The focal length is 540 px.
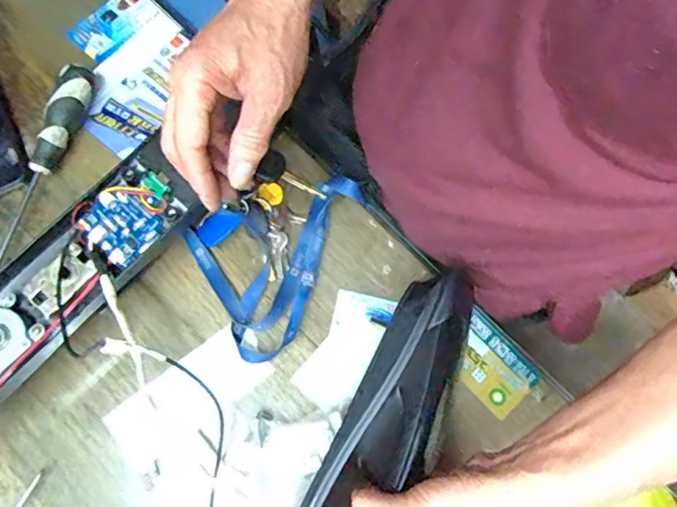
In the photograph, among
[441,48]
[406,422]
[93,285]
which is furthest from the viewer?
[93,285]

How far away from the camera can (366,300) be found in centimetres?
48.5

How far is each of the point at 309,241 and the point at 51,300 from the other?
0.702ft

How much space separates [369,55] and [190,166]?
14.9 cm

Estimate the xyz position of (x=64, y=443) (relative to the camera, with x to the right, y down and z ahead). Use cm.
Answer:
(-22.9, 15.8, 44.7)

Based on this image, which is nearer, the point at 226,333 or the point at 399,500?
the point at 399,500

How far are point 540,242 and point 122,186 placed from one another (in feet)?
1.061

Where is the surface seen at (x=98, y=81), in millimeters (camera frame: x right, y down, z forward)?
(-239, -171, 529)

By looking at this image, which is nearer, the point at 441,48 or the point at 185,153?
the point at 441,48

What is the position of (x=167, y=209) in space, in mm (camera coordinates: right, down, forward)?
(-139, -36, 437)

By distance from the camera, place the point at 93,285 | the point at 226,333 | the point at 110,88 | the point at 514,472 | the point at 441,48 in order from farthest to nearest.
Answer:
1. the point at 110,88
2. the point at 226,333
3. the point at 93,285
4. the point at 514,472
5. the point at 441,48

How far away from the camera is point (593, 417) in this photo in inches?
12.27

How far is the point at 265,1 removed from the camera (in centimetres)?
32.0

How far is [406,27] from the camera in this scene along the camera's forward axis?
0.317 meters

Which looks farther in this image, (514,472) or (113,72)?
(113,72)

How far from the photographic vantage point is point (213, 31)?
1.032 ft

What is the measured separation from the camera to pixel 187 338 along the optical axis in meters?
0.474

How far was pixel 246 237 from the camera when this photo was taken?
486 mm

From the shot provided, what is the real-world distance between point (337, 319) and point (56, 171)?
29.9cm

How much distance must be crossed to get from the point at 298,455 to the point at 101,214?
25.2 cm

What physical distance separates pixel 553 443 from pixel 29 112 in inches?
21.47

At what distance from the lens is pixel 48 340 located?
0.411 metres

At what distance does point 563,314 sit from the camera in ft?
1.430
